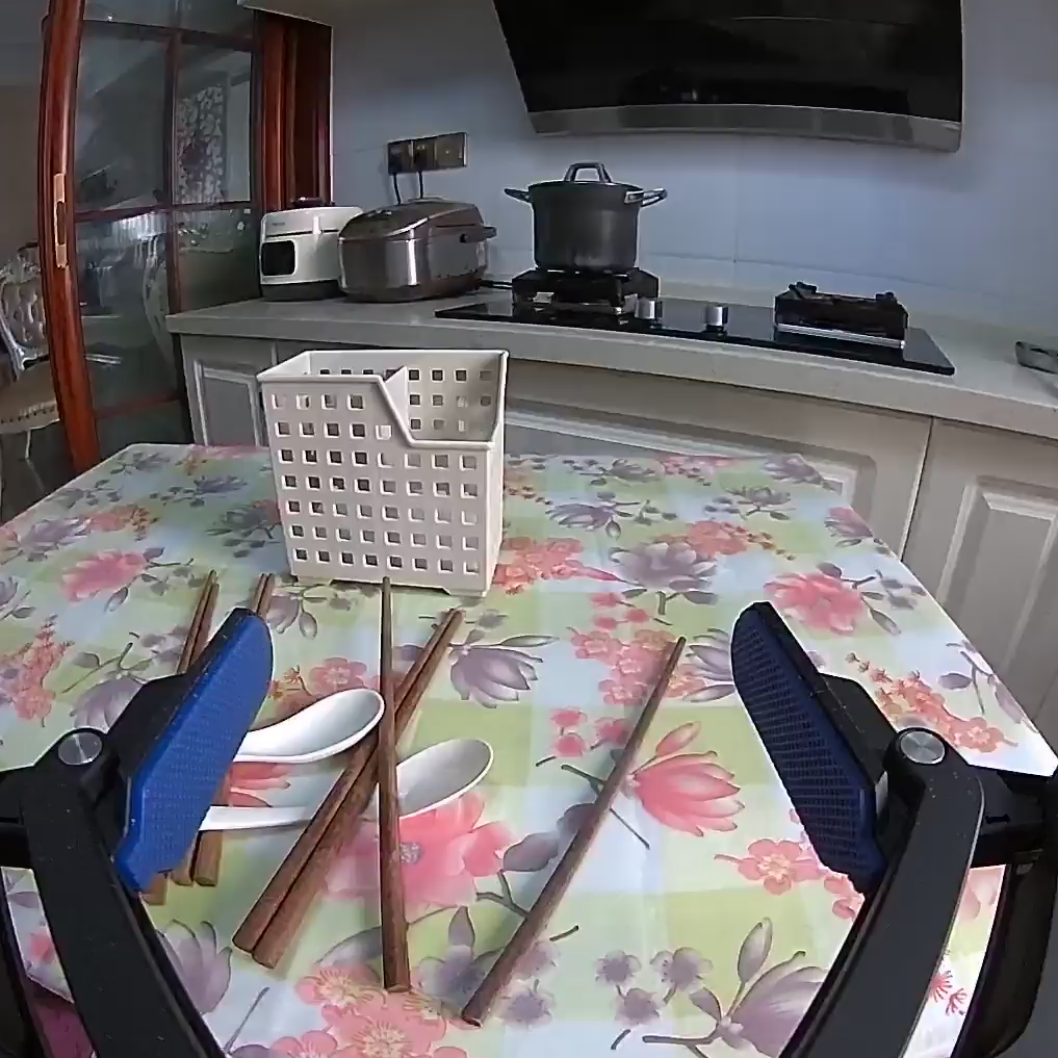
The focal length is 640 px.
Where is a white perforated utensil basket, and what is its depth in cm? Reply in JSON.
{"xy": [391, 473], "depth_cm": 39.0}
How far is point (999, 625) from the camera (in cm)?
64.7
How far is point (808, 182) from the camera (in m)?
1.12
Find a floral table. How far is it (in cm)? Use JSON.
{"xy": [813, 583], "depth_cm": 42.0}
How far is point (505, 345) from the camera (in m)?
0.91
